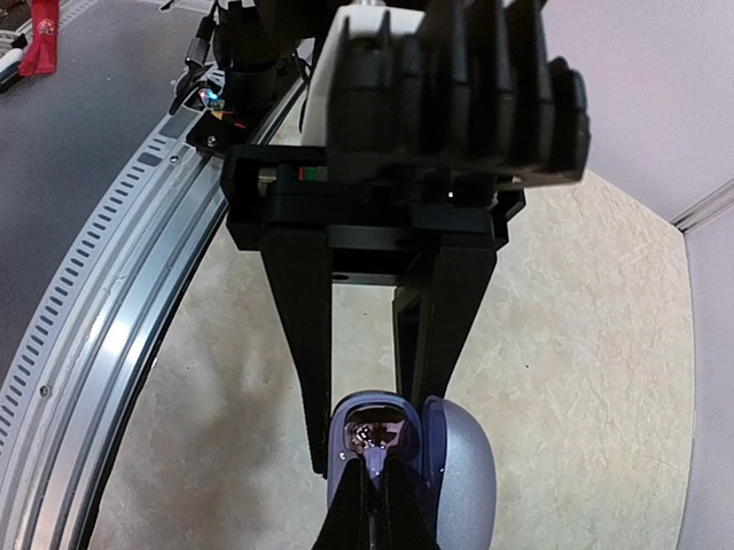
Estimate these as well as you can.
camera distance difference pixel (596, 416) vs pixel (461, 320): 272 millimetres
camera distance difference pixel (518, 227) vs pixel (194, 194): 86 millimetres
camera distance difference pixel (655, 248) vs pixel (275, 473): 235 millimetres
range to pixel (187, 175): 382 millimetres
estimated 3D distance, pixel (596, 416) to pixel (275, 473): 360 millimetres
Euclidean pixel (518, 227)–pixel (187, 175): 393 millimetres
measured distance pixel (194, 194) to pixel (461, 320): 348 millimetres
